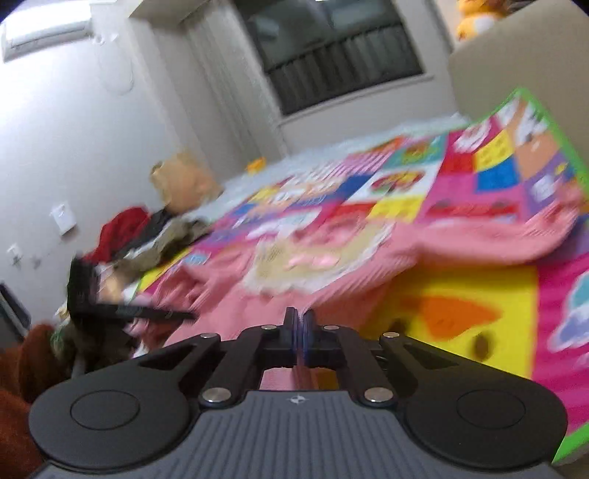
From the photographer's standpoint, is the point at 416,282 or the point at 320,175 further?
the point at 320,175

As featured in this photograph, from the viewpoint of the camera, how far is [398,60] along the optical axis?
1785 millimetres

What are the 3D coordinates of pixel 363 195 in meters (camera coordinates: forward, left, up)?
(0.577, -0.138, 0.116)

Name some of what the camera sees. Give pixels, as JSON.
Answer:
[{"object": "window", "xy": [331, 48]}, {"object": "white wall", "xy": [74, 129]}]

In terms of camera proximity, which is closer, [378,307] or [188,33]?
[378,307]

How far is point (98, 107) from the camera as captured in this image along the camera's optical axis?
1.352 m

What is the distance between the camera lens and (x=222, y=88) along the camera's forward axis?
224.3 cm

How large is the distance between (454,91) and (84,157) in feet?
7.282

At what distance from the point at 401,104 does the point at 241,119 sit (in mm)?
1459

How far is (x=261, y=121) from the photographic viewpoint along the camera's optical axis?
92.51 inches

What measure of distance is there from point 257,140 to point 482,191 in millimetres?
2393

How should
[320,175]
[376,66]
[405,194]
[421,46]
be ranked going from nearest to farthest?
[405,194]
[320,175]
[421,46]
[376,66]

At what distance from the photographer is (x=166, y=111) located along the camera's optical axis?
1864mm

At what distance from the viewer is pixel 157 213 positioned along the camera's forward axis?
1.412 meters

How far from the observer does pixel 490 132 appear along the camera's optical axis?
46.8 centimetres

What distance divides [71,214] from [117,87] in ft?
3.399

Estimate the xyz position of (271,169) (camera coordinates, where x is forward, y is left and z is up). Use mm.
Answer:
(1399, 153, 422)

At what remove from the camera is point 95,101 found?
132.1cm
